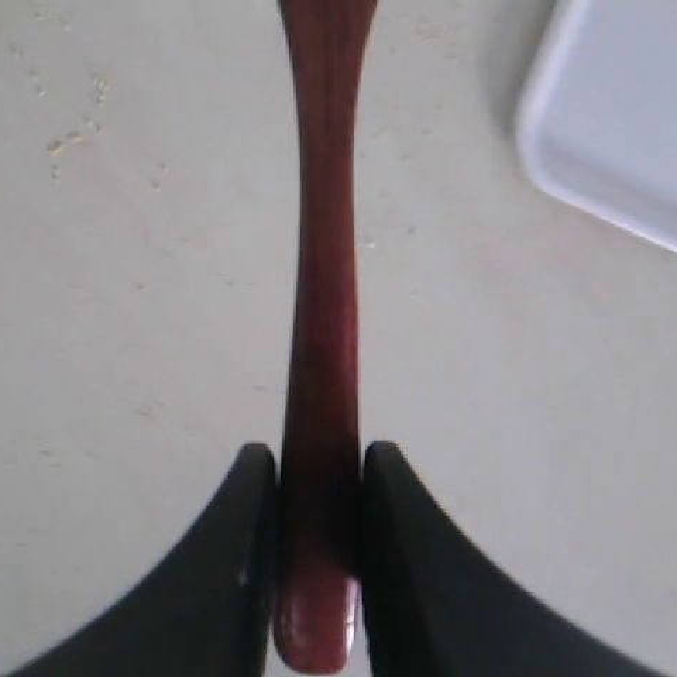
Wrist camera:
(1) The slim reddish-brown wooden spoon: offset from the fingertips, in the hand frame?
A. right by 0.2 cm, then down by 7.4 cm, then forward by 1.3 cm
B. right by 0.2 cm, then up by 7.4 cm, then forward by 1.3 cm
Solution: B
